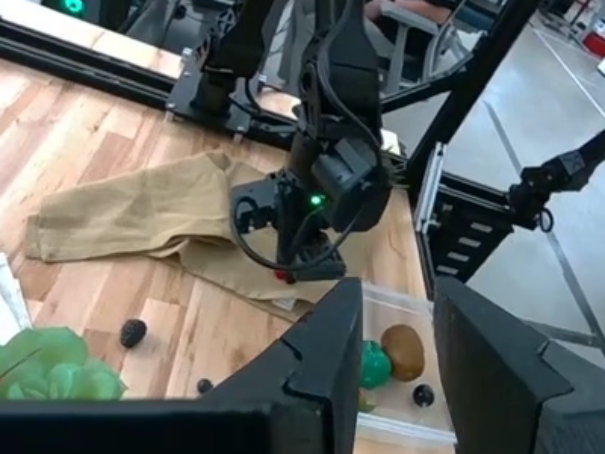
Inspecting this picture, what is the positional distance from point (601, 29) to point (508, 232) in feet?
18.485

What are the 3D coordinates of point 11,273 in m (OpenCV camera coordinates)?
(-0.282, 0.045, 0.514)

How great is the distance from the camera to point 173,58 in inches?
35.75

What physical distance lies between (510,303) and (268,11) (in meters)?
1.876

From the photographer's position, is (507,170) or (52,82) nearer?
(52,82)

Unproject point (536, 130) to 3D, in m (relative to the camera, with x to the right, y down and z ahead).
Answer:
(1.818, -0.748, 3.607)

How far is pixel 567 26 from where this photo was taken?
5335 millimetres

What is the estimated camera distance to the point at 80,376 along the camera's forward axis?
0.319 meters

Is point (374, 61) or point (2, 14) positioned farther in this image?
point (2, 14)

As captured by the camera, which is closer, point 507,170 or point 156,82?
point 156,82

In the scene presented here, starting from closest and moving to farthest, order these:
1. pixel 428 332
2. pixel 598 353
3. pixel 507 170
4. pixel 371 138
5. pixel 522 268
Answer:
1. pixel 371 138
2. pixel 428 332
3. pixel 598 353
4. pixel 522 268
5. pixel 507 170

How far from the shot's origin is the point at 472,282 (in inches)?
84.56

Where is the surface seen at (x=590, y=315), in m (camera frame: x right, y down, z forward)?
(1.422, 0.439, 2.268)

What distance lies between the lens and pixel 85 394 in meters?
0.314

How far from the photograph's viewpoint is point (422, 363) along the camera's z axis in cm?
55.4

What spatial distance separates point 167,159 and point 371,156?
0.366m

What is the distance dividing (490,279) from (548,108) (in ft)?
8.647

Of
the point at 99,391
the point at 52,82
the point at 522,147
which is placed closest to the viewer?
the point at 99,391

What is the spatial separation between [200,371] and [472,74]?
0.558 m

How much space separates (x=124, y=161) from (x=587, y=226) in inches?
120.22

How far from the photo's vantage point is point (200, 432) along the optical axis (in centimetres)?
3.6

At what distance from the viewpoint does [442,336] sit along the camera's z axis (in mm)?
98

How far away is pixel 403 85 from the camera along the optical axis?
2.004 m
